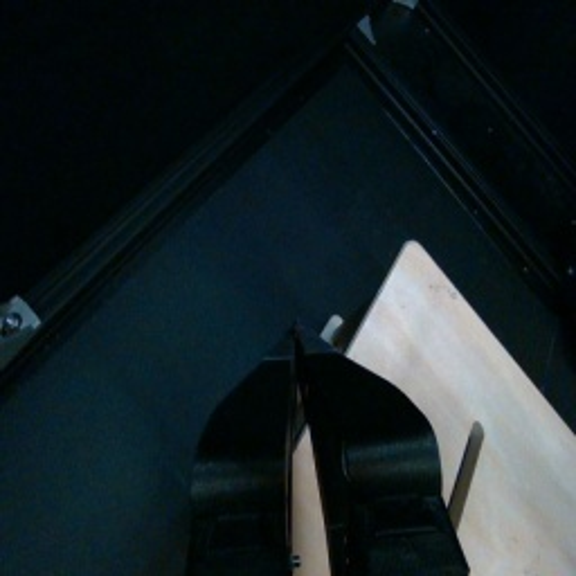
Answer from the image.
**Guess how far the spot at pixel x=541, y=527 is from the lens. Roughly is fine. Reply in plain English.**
In this image, the depth of the spot at pixel x=541, y=527 is roughly 176 mm.

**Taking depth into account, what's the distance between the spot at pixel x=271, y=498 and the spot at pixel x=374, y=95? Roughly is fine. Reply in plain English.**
The 3D distance between the spot at pixel x=271, y=498 and the spot at pixel x=374, y=95 comes to 388 mm.

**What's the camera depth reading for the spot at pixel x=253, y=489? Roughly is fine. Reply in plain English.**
The camera's distance to the spot at pixel x=253, y=489 comes out to 70 mm.

